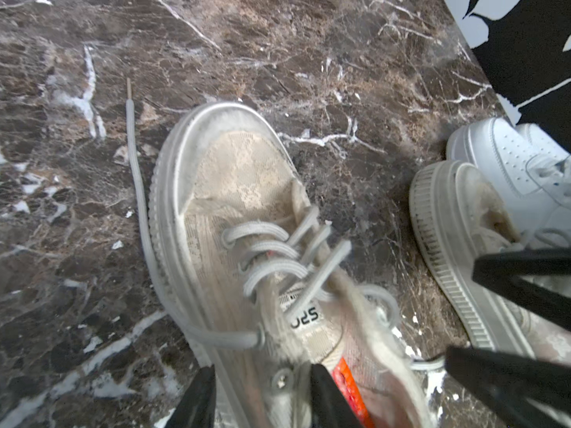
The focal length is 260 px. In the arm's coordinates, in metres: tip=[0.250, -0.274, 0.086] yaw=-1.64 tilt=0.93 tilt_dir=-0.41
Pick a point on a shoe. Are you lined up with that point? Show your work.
Shoe: pixel (260, 231)
Spot straight below the gripper: (257, 375)
Offset right in the image ~ 0.006 m
Offset up in the image ~ 0.056 m
Image right, in the arm's axes = (cos(yaw), sin(yaw)) = (cos(-1.64), sin(-1.64)) = (-0.069, -0.998)
Image up, in the arm's axes = (-sin(yaw), cos(yaw)) = (0.998, -0.069)
Move = offset right * image right + offset up * image up = 0.006 * (-0.069, -0.998) + 0.056 * (0.998, -0.069) = (0.055, -0.010) m
New position = tip + move = (0.250, -0.274) + (0.055, -0.010) = (0.305, -0.284) m
Distance to move = sqrt(0.055**2 + (-0.010)**2) = 0.056 m
Lined up (within 0.02 m)? 0.056 >= 0.02, so no
